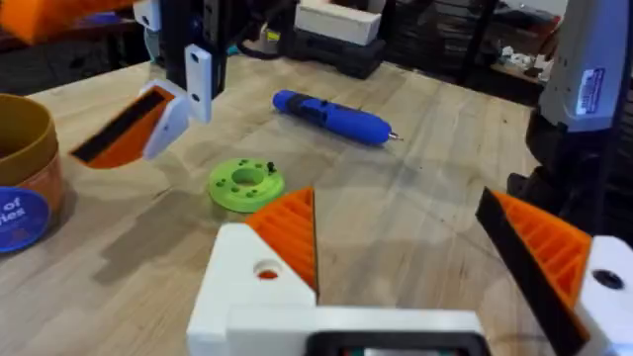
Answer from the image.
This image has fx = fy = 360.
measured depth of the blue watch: Not in the image.
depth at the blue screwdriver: 0.575 metres.
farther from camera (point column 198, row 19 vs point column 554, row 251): Point column 198, row 19.
